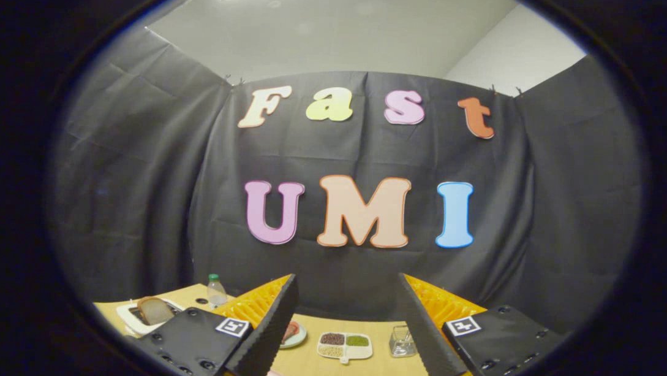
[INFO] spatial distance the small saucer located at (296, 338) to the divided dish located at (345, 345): 155 millimeters
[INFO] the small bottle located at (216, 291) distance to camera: 436 millimeters
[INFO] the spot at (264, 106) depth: 1014 millimeters
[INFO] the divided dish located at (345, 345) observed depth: 415 millimeters
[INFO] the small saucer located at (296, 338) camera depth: 445 millimeters
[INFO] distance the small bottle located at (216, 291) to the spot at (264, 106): 1044 millimeters
